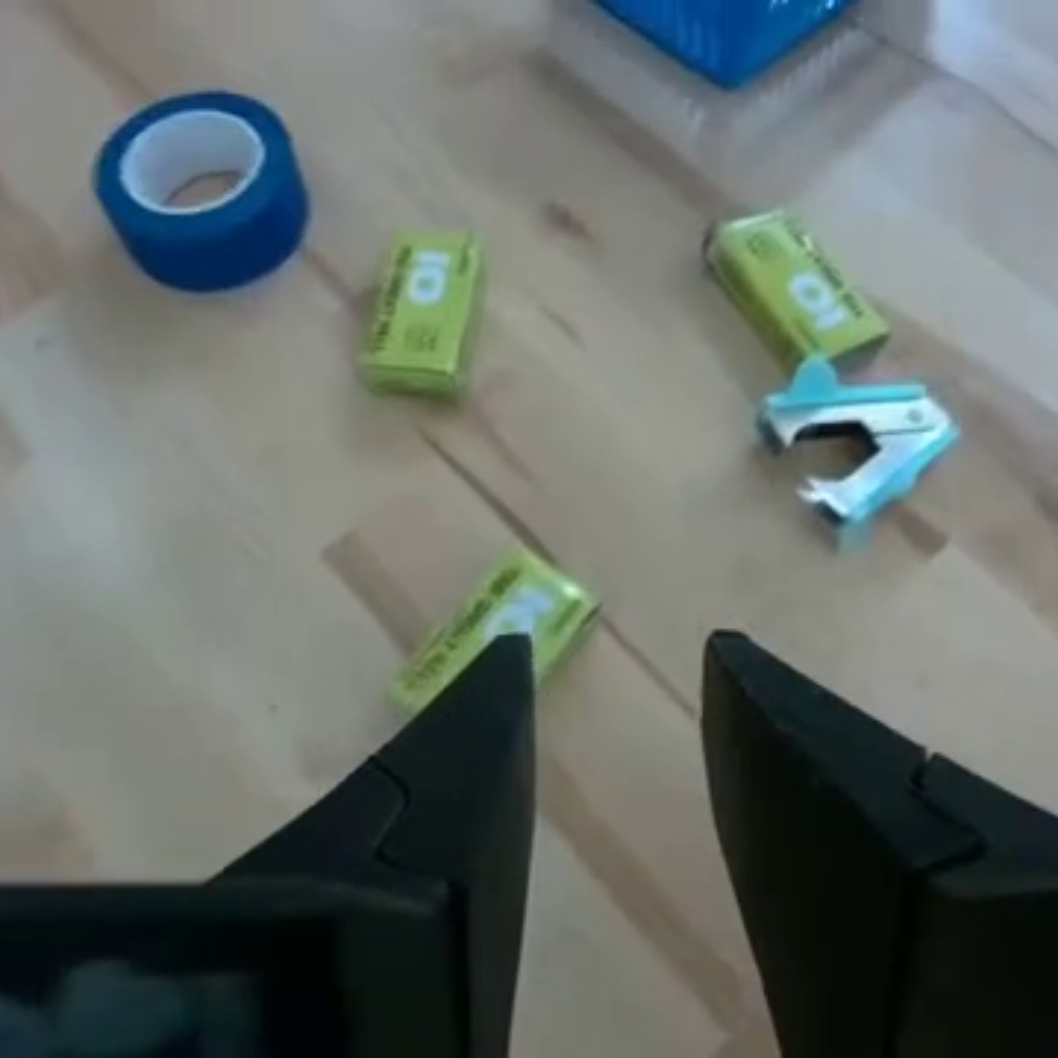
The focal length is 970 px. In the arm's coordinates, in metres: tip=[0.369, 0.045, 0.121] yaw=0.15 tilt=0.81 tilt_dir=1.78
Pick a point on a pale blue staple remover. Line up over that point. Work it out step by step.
Pale blue staple remover: at (897, 451)
Spot straight below the gripper: (634, 843)
Offset right in the image ≈ 0.073 m
Offset up in the image ≈ 0.097 m
Image right, in the arm's axes = (cos(yaw), sin(yaw)) = (cos(0.15), sin(0.15)) = (0.989, 0.149)
Image up, in the arm's axes = (-sin(yaw), cos(yaw)) = (-0.149, 0.989)
Move = offset right * image right + offset up * image up = 0.073 * (0.989, 0.149) + 0.097 * (-0.149, 0.989) = (0.058, 0.107) m
Target = tip + move = (0.369, 0.045) + (0.058, 0.107) = (0.427, 0.152) m
Distance to move = sqrt(0.058^2 + 0.107^2) = 0.122 m
Lined up to begin with (within 0.02 m)? 0.122 >= 0.02, so no
